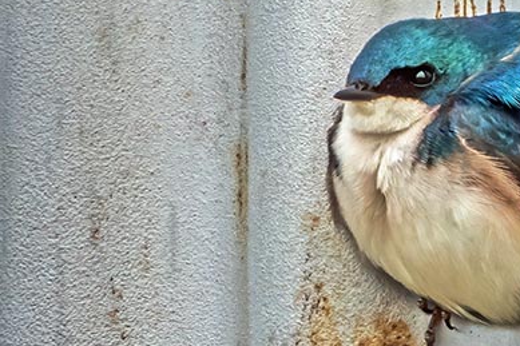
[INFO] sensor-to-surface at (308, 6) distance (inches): 17.7
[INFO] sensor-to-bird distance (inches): 16.7
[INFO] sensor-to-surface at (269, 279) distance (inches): 17.7
